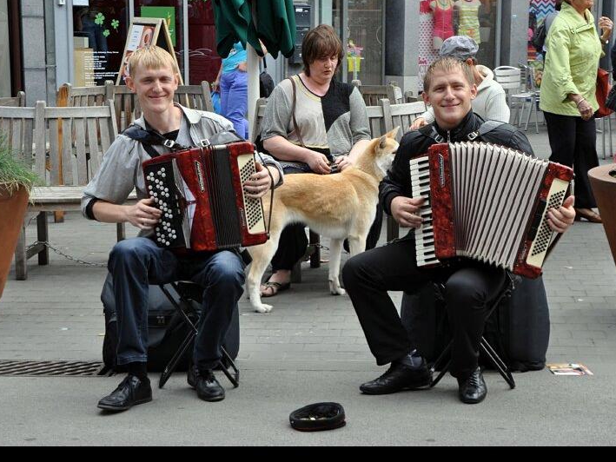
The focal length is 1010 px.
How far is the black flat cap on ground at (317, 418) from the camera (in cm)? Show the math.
Opposite edges: (288, 419), (345, 414)
True span ≈ 24.3 cm
Span in pixels = √((345 - 288)² + (419 - 414)²) = 57 px
Depth = focal length × true span / span in pixels = 1010 × 24.3 / 57 = 430.6 cm
